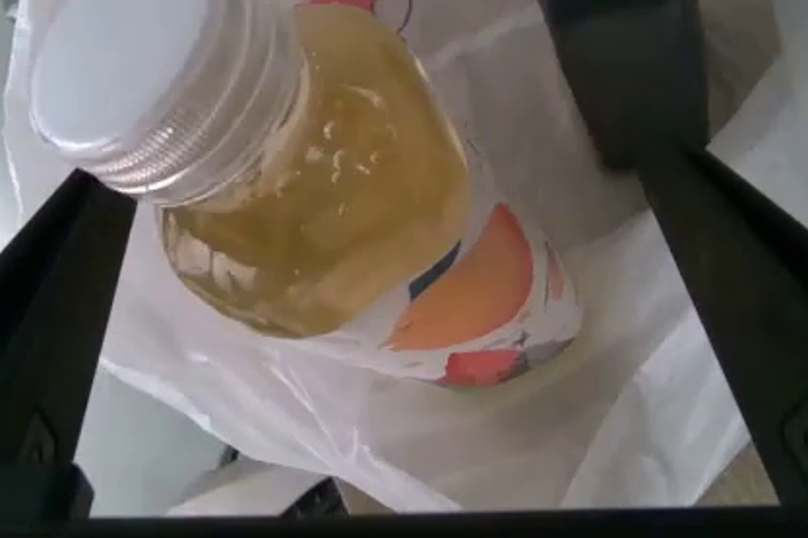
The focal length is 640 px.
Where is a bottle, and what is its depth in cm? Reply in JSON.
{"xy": [243, 109], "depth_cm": 9.0}
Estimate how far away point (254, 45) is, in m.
0.089
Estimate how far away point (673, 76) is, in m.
0.163
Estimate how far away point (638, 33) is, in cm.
14.8
